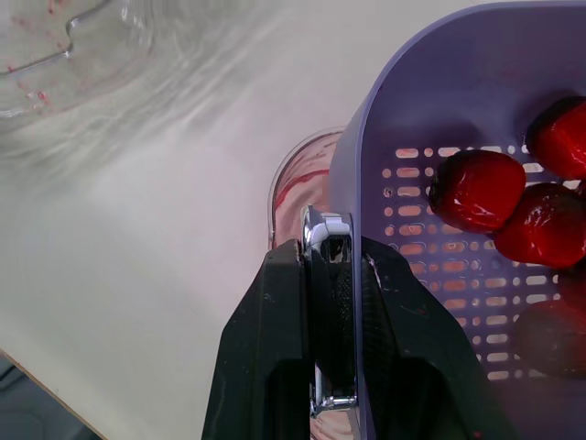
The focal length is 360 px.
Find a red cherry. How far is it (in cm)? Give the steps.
Location: (479, 185)
Edge pixels: (436, 174), (516, 204)
Size in pixels = √((516 - 436)² + (204 - 174)²) = 85 px
Physical size ≈ 2.9 cm
Distance = focal length · physical size / size in pixels = 360 · 2.9 / 85 = 12.3 cm
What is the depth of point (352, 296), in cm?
7.5
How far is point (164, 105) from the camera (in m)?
0.24
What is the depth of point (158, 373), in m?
0.21
